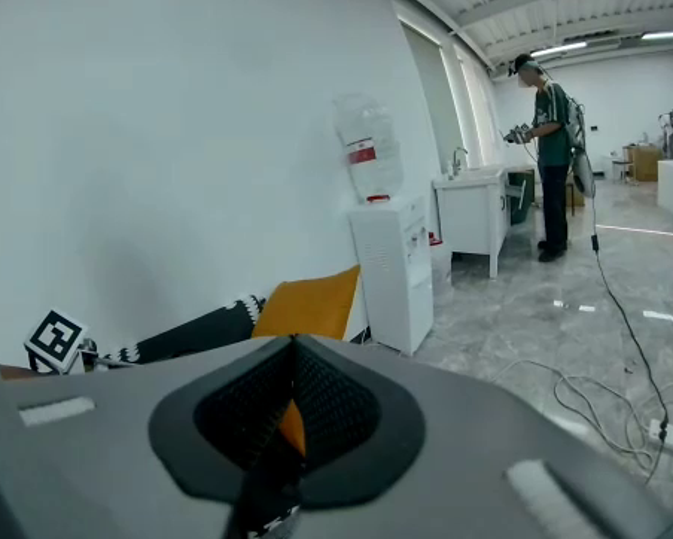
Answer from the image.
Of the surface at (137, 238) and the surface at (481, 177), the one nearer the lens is the surface at (137, 238).
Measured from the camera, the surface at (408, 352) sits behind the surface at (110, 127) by 84 cm.
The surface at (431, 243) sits 144 cm from the camera.
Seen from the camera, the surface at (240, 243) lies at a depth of 80 cm.
